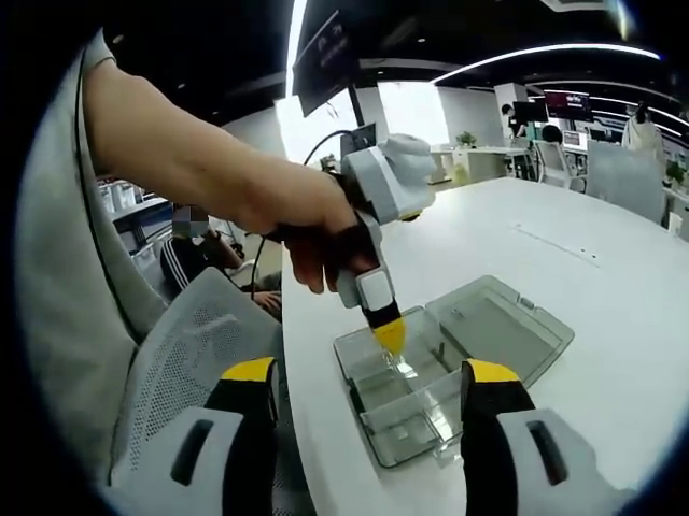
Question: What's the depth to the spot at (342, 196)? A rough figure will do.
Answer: 16 cm

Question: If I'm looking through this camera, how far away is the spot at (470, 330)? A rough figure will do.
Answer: 24 cm

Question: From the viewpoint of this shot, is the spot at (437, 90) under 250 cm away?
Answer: No

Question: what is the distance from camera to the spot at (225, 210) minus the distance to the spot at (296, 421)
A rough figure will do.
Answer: -5 cm

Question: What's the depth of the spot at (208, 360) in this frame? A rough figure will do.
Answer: 22 cm

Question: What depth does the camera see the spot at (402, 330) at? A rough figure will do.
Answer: 19 cm

